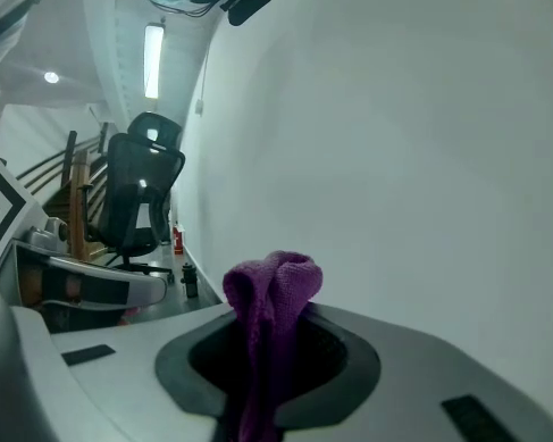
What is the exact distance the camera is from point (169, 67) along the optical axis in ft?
5.072

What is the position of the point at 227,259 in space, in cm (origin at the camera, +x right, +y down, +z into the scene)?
(-17.4, 13.9, 59.6)

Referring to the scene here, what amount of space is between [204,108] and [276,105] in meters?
0.961

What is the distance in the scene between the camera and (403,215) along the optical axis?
14.3cm

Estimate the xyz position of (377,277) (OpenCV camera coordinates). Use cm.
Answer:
(11.0, 6.3, 16.8)

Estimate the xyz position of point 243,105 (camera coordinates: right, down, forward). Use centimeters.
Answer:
(-10.2, -35.4, 45.8)

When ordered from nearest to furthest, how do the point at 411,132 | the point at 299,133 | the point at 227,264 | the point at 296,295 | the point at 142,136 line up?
the point at 296,295, the point at 411,132, the point at 299,133, the point at 227,264, the point at 142,136

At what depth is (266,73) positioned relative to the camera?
346 millimetres

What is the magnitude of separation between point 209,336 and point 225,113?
2.429 feet

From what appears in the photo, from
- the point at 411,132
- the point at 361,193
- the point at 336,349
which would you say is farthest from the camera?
the point at 361,193

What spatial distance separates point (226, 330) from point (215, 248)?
70.8cm

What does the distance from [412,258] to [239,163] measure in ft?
1.537

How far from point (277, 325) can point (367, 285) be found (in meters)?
0.145

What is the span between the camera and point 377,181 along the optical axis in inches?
6.45

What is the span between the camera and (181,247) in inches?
91.41

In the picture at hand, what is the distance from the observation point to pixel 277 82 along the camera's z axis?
0.310 meters

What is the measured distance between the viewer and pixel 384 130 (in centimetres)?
15.0

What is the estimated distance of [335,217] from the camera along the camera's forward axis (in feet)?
0.705

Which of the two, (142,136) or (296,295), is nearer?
(296,295)

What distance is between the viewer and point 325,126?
218 millimetres

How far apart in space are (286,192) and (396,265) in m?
0.206

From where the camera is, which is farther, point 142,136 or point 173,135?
point 173,135

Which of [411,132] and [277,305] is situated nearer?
[277,305]
